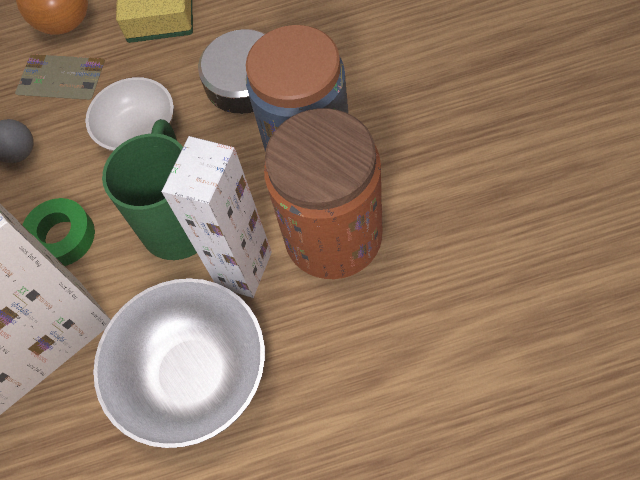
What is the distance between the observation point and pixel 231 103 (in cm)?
68.8

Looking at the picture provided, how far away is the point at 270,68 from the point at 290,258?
0.552 ft

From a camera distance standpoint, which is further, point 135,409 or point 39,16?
point 39,16

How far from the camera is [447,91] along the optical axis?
2.287 ft

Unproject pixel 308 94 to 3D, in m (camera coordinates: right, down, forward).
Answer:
(-0.009, -0.113, 0.551)

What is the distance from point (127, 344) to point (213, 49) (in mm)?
303

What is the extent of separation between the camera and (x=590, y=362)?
568mm

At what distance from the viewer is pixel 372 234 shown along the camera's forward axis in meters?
0.58

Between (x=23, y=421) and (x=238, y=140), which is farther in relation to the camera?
(x=238, y=140)

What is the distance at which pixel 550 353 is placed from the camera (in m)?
0.57

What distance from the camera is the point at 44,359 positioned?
0.58m

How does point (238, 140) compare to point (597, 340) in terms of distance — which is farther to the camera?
point (238, 140)

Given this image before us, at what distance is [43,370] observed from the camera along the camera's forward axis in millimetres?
593

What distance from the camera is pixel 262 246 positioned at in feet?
1.98

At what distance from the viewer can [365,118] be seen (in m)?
0.69

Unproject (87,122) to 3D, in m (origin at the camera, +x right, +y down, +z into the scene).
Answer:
(-0.226, -0.114, 0.687)

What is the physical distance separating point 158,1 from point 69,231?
264 millimetres

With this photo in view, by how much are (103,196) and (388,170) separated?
27.4cm

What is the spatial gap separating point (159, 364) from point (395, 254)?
22.4cm

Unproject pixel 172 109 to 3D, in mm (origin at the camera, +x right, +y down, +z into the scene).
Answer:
(-143, -126, 685)

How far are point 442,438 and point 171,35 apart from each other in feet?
1.63
